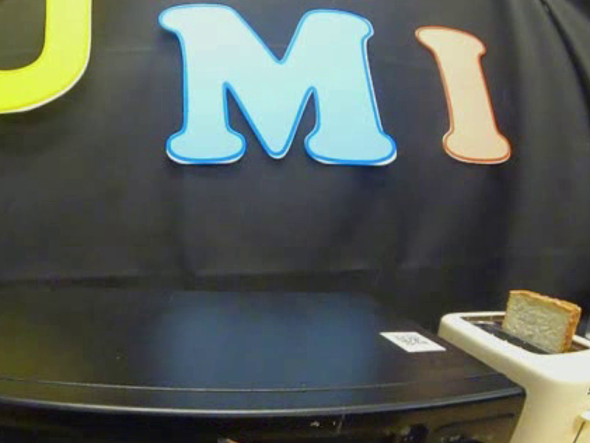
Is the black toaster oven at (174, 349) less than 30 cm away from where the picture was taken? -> Yes
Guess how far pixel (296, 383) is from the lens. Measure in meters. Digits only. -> 0.189
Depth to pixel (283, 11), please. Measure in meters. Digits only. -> 0.674
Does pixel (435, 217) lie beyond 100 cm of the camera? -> No
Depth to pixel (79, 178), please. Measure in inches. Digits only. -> 22.3
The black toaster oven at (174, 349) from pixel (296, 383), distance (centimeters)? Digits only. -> 7.2
